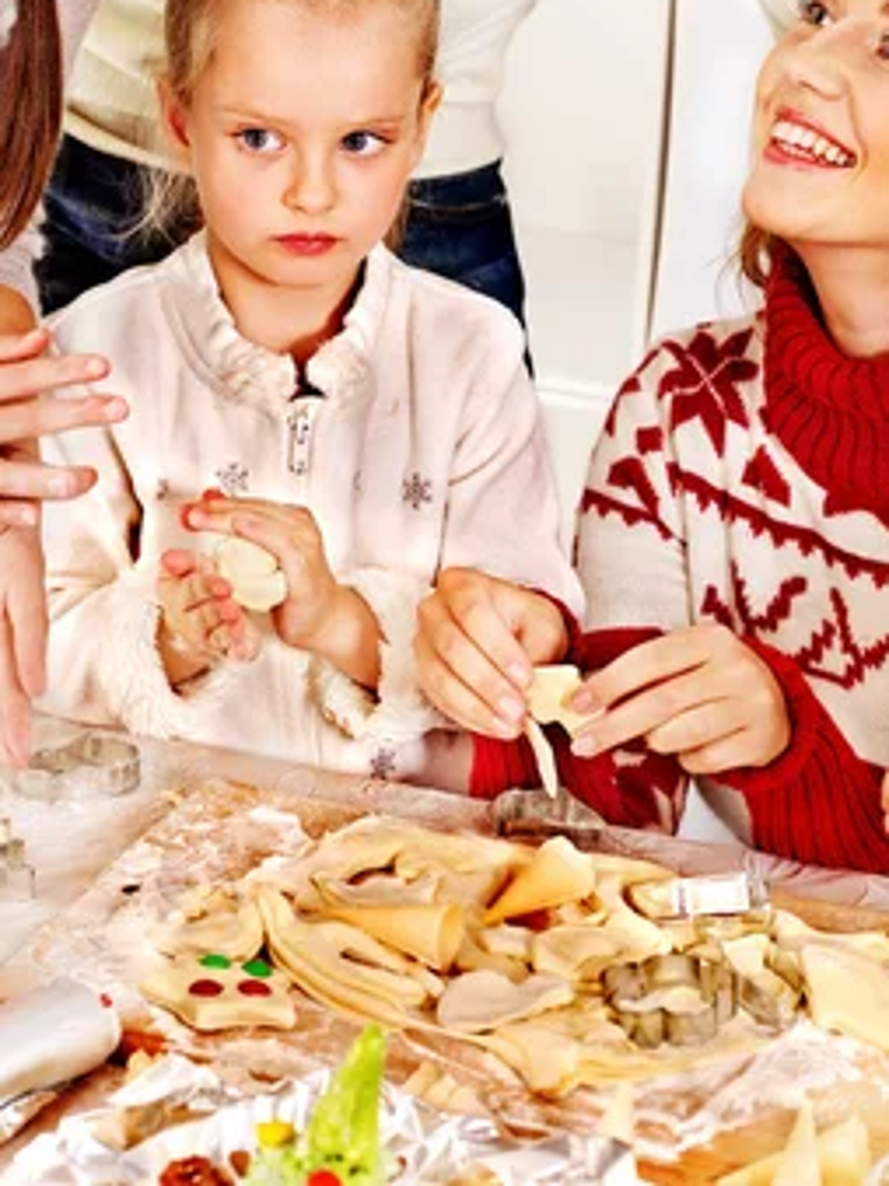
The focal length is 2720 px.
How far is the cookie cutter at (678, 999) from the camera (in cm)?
136.6
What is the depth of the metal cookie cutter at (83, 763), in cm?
162.2
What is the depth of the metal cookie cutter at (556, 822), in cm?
158.6
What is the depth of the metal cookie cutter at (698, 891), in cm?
146.6
